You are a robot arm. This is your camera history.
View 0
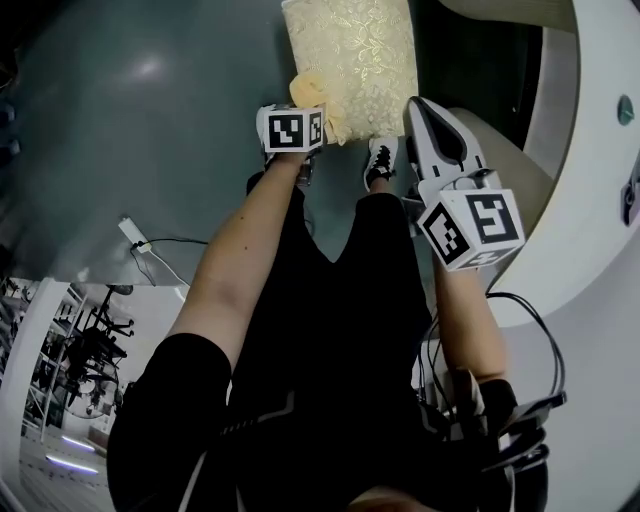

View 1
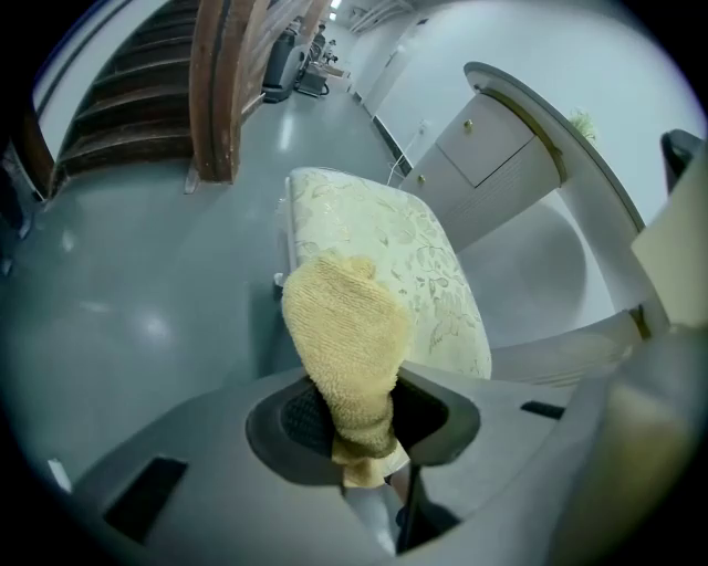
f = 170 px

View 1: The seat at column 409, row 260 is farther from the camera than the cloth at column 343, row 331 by 93 millimetres.
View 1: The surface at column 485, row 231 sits 494 millimetres from the camera.
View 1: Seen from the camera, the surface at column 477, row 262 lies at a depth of 783 millimetres.
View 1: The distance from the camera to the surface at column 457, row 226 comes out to 486 millimetres.
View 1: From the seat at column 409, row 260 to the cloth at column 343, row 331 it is 122 millimetres.
